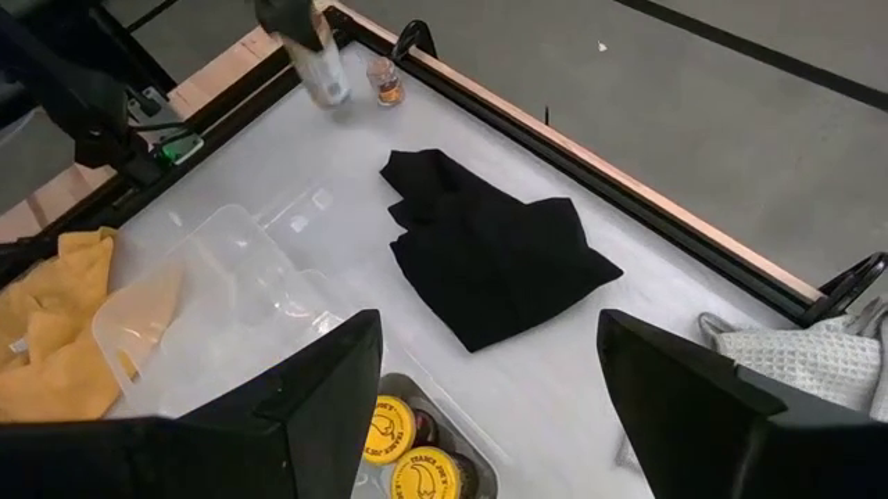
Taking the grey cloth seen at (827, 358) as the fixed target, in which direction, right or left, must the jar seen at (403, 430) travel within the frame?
Right.
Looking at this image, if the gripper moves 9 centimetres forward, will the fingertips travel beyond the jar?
No.
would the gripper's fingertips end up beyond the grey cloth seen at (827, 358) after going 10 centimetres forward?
No.
